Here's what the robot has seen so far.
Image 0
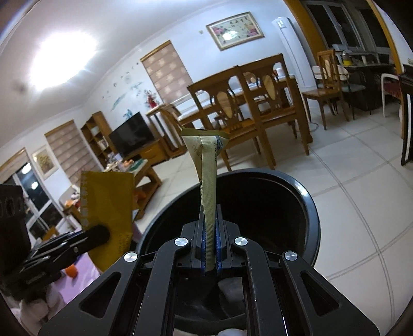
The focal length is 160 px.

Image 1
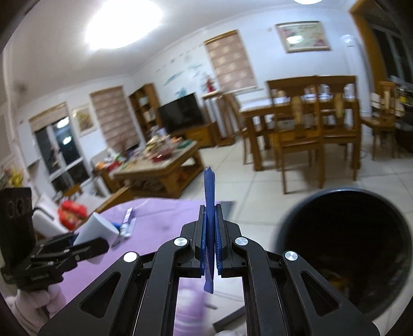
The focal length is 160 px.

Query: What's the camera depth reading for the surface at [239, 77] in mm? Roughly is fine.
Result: 2841 millimeters.
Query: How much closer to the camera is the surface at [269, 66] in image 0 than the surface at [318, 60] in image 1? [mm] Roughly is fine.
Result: 862 millimeters.
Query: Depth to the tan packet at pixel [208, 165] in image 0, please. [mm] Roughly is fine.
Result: 116 millimeters.
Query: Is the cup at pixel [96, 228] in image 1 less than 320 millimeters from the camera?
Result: Yes.
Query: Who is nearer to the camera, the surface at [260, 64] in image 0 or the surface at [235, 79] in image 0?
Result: The surface at [260, 64] in image 0.
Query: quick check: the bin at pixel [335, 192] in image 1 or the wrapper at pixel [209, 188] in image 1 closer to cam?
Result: The wrapper.
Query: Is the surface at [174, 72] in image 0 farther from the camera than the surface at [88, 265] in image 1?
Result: Yes.
